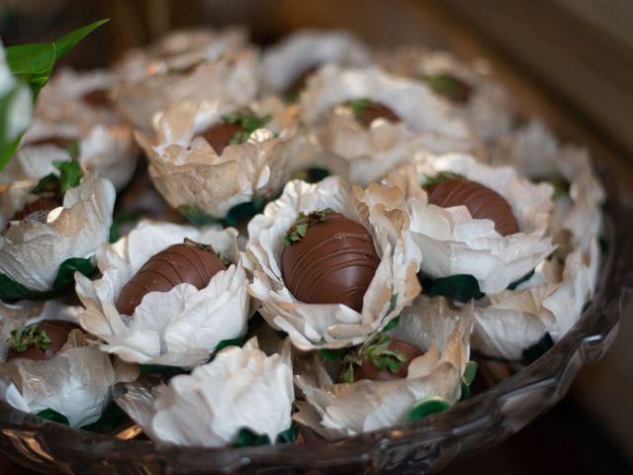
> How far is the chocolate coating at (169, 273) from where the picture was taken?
Approx. 45 centimetres.
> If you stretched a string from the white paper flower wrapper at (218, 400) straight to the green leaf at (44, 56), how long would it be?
Approx. 15 centimetres.
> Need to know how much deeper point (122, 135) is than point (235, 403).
Approx. 17 centimetres.
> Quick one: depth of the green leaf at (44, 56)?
Approx. 45 centimetres.
